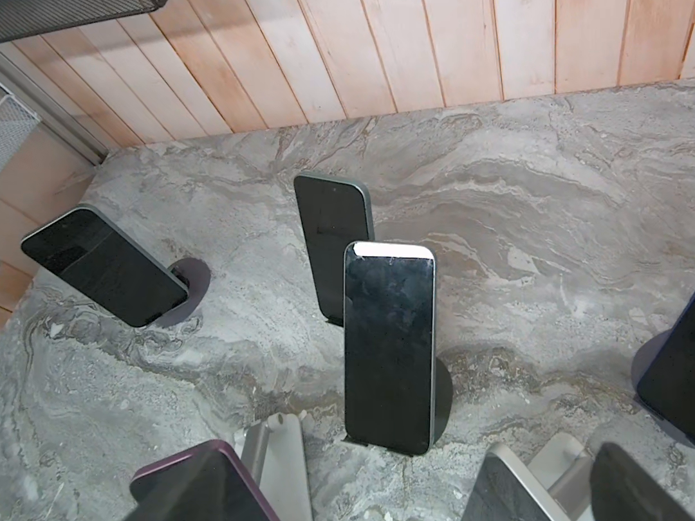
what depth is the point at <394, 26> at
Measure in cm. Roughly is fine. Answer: 49cm.
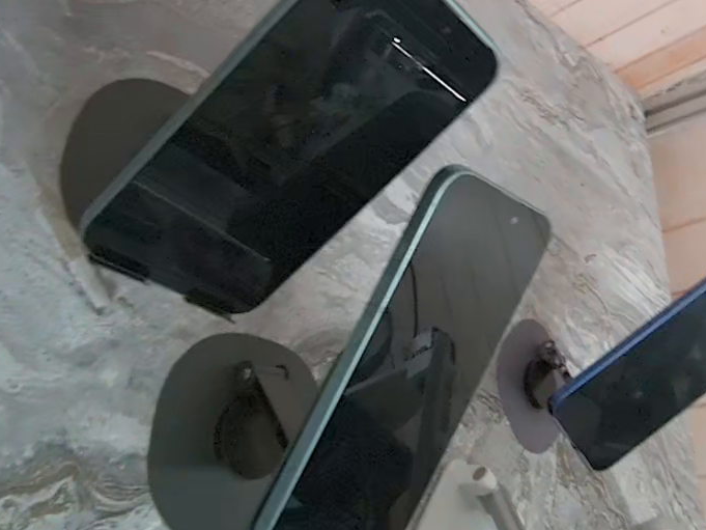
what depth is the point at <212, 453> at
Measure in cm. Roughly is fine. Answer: 32cm.
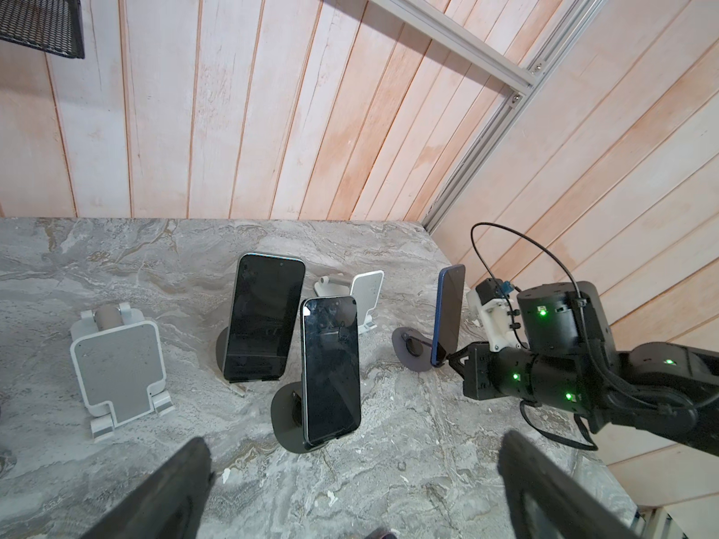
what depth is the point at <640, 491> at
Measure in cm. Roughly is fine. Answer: 58cm.
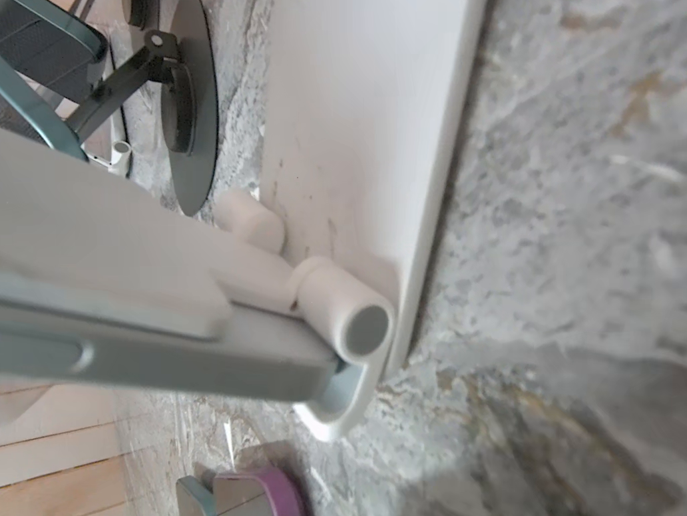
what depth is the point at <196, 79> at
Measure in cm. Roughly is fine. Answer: 19cm.
